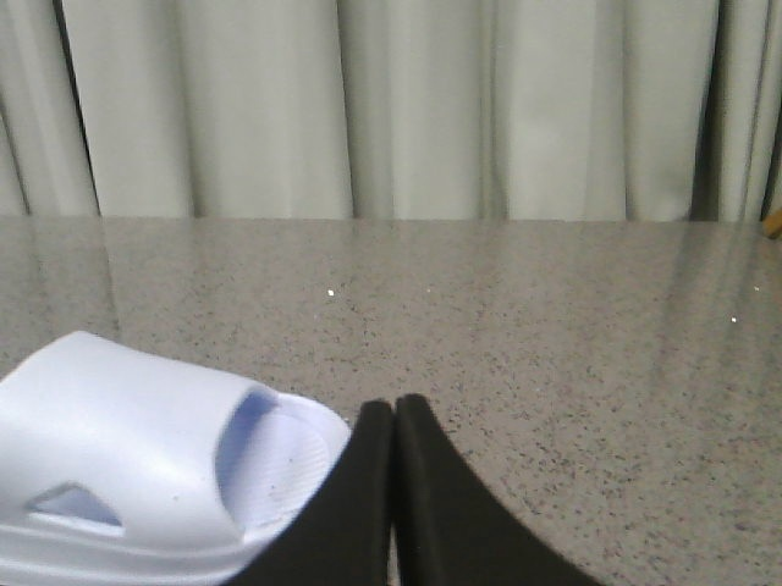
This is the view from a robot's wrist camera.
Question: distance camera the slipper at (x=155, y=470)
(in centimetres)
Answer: 19.6

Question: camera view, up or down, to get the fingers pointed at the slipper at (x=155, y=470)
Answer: down

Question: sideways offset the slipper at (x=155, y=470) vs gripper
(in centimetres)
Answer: 7.8 to the left

